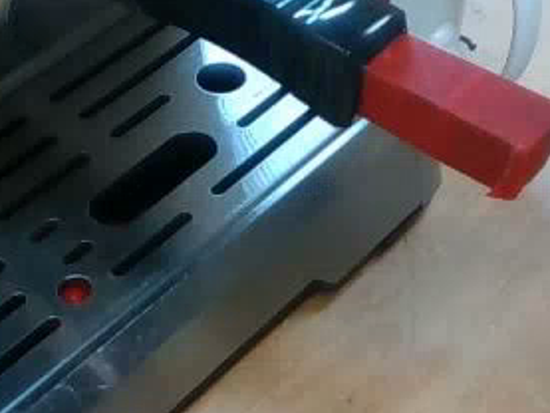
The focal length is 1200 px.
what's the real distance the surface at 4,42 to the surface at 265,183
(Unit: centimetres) 11.1
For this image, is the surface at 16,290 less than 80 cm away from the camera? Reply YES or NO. YES.
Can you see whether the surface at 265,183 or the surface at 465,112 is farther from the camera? surface at 265,183
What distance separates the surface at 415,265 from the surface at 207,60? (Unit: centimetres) 11.2
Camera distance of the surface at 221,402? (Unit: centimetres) 41.7
